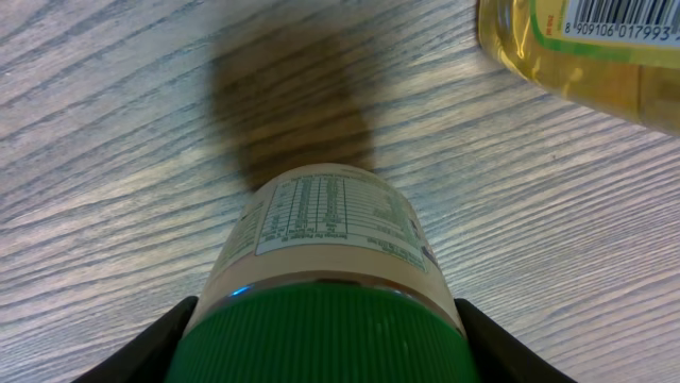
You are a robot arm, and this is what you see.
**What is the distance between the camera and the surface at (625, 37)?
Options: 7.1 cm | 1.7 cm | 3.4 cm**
7.1 cm

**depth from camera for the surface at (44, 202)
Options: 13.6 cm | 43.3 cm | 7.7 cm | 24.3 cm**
13.6 cm

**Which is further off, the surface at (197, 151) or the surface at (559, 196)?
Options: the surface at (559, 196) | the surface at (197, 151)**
the surface at (559, 196)

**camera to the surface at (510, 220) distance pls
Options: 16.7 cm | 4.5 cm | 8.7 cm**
16.7 cm

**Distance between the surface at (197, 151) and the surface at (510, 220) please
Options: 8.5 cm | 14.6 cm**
14.6 cm

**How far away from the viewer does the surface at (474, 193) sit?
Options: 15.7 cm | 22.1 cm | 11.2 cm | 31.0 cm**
15.7 cm

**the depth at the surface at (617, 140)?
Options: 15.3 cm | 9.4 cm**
15.3 cm

